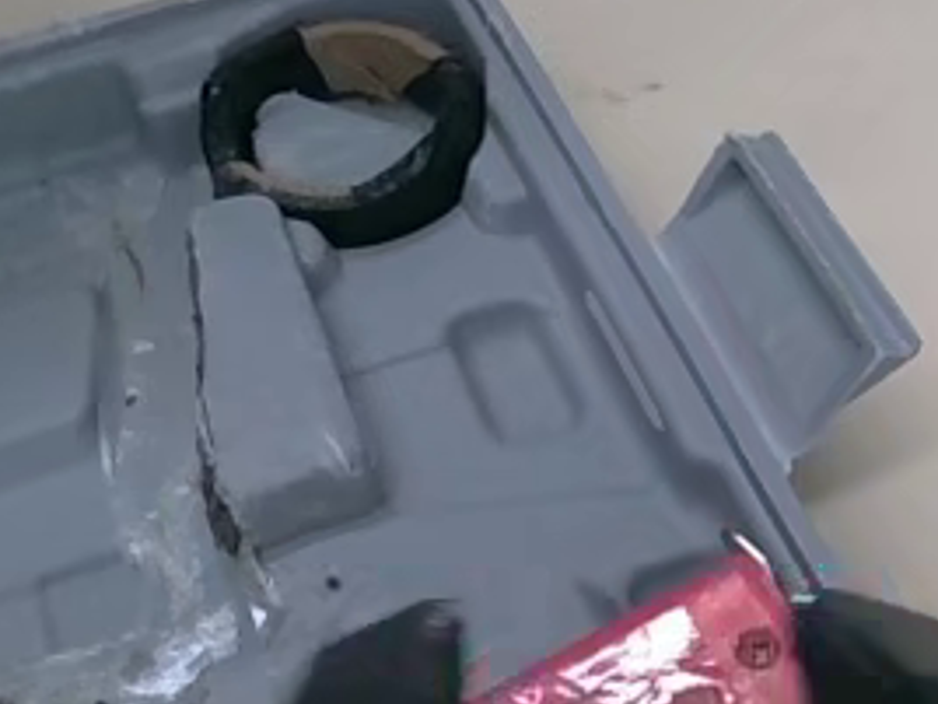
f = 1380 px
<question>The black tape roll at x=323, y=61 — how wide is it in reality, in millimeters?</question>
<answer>43</answer>
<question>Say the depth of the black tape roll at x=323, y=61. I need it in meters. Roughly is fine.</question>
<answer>0.22</answer>
